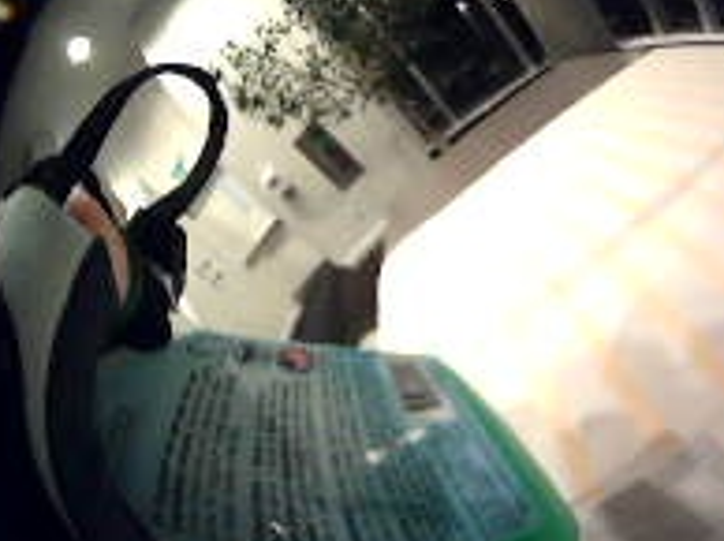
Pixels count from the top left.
Camera distance of the spot at column 348, row 233?
Approximately 1.73 meters.
Depth estimate for the spot at column 341, row 180, please.
Approximately 1.61 meters.
Find the distance between the spot at column 307, row 188 and the camera.
Approximately 1.67 meters.
